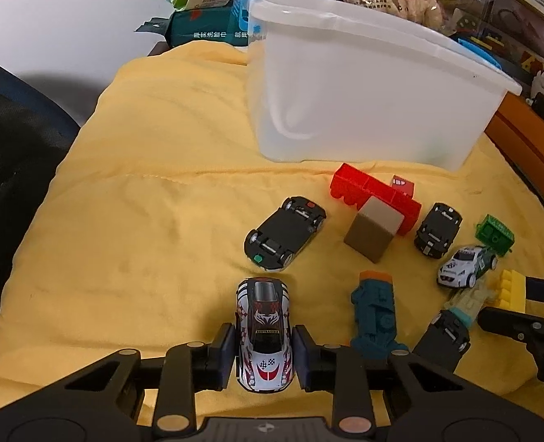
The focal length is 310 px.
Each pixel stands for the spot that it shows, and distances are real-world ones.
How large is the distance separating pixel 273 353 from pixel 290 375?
14 mm

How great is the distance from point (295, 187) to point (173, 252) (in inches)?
4.34

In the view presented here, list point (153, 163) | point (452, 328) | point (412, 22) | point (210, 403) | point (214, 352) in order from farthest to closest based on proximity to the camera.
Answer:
point (412, 22) > point (153, 163) > point (452, 328) > point (210, 403) > point (214, 352)

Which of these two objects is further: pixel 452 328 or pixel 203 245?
pixel 203 245

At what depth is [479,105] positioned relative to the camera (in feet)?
0.791

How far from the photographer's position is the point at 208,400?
0.420 feet

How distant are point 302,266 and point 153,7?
734mm

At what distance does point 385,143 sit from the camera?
27.2cm

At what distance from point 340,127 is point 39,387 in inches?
11.29

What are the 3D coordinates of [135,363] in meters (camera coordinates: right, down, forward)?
(-0.042, 0.043, 0.081)

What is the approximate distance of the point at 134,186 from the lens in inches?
8.94

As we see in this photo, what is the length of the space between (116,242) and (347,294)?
0.515 feet

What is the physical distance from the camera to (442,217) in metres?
0.236

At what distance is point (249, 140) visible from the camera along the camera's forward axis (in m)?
0.290

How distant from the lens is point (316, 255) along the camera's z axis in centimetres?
20.6

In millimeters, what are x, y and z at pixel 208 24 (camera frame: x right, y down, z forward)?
(-111, -367, 475)

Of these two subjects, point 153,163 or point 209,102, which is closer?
point 153,163

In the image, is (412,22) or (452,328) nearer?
(452,328)

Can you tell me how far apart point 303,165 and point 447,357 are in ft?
0.627

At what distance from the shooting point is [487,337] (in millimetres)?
171

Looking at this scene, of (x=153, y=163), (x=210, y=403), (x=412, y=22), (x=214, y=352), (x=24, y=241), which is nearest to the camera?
(x=214, y=352)

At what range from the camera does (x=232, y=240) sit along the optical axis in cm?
20.5

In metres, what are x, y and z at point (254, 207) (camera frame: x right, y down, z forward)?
(-0.013, -0.010, 0.227)
